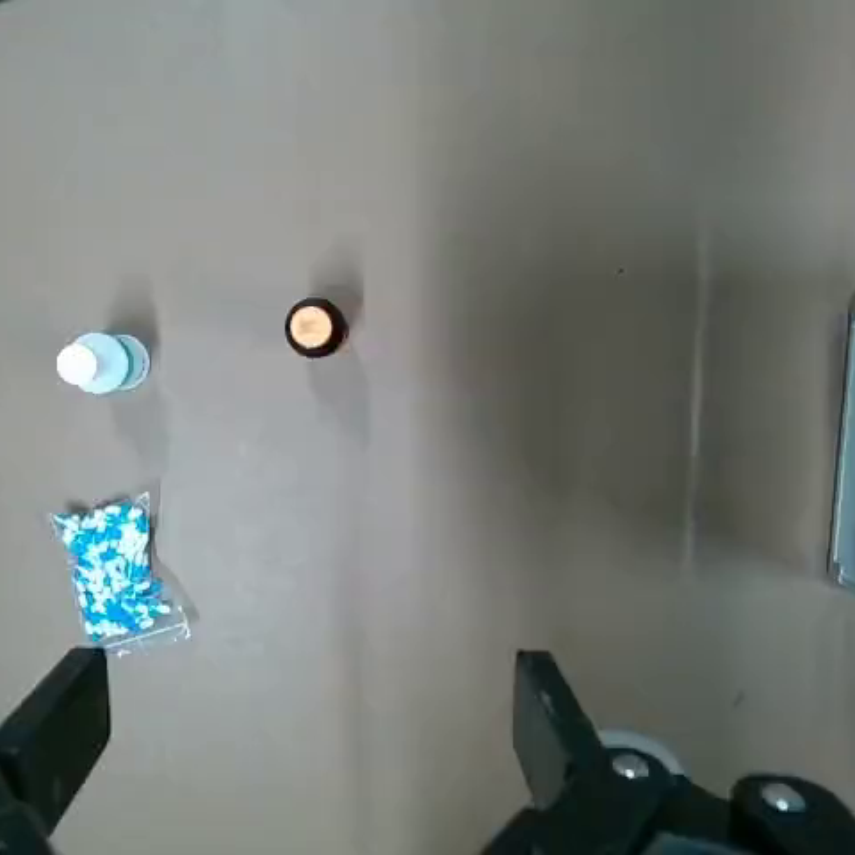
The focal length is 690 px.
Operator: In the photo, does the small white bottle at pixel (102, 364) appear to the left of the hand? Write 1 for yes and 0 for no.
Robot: 1
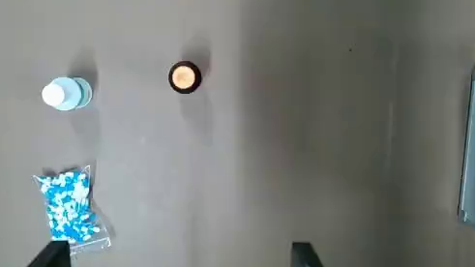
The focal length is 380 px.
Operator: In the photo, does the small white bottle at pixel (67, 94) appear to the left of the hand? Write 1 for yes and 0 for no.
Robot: 1
